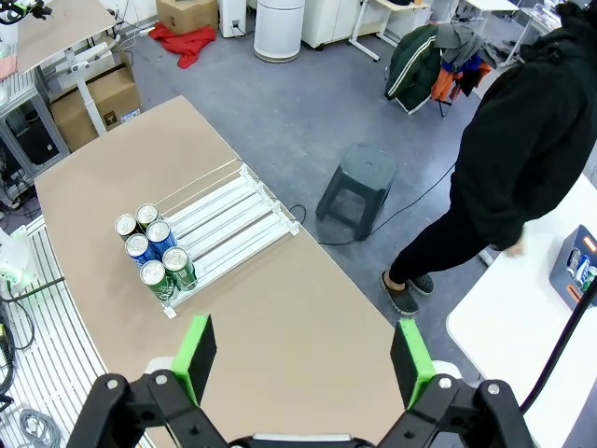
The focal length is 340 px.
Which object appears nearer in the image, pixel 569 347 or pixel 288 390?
pixel 288 390

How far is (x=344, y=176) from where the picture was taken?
1.573 metres

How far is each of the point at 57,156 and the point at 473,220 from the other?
7.533ft

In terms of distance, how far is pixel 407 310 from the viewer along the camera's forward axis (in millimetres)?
1664

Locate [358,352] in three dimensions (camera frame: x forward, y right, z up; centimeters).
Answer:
(71.4, 13.8, -26.8)

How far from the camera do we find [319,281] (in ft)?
2.592

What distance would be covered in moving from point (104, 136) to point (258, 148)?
1.246m

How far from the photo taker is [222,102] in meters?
2.281

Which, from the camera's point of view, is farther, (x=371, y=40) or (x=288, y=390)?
(x=371, y=40)

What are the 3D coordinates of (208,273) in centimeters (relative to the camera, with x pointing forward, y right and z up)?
(76.9, -20.9, -9.4)

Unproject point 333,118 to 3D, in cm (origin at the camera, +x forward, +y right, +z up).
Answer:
(231.9, 26.2, 83.3)

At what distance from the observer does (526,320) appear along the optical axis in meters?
0.787

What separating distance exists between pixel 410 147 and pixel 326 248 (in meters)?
1.062

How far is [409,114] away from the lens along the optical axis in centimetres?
244.7

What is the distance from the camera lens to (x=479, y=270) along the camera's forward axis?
6.141 feet

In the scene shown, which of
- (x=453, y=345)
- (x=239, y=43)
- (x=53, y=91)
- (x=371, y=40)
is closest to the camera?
(x=453, y=345)

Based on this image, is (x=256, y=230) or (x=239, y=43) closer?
(x=256, y=230)

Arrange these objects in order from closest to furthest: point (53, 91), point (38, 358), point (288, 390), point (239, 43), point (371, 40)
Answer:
point (288, 390), point (38, 358), point (53, 91), point (239, 43), point (371, 40)

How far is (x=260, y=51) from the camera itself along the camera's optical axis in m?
2.487

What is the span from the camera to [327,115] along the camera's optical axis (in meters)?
2.326

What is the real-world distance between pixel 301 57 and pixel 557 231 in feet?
8.048

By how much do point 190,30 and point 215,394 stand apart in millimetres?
3061

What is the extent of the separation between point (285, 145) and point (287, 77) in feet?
2.433
